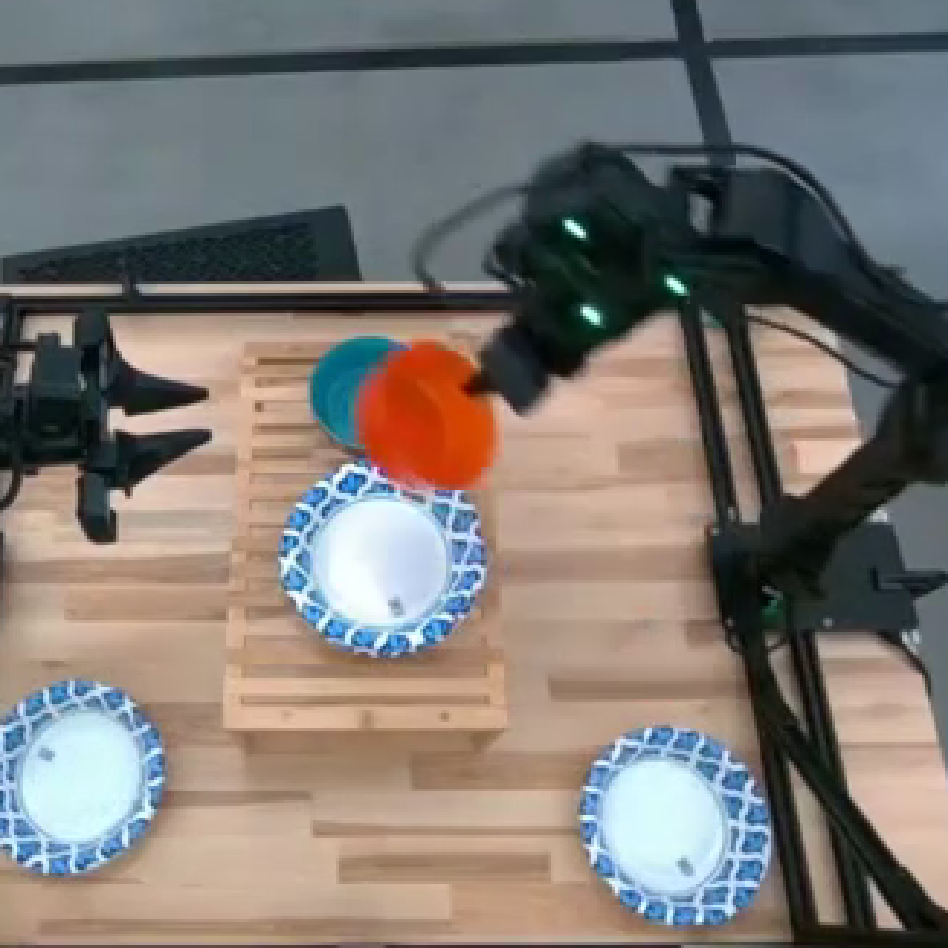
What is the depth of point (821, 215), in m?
0.57
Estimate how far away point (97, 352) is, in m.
0.74
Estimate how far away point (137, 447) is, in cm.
68.5
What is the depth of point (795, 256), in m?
0.55
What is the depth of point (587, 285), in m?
0.64
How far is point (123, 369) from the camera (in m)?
0.71
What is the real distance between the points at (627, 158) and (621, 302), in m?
0.10
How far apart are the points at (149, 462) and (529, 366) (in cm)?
29.5
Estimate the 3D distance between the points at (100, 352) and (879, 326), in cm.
56.1
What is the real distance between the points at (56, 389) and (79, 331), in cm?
10.2
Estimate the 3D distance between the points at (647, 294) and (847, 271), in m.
0.12
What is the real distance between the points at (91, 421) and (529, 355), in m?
0.33
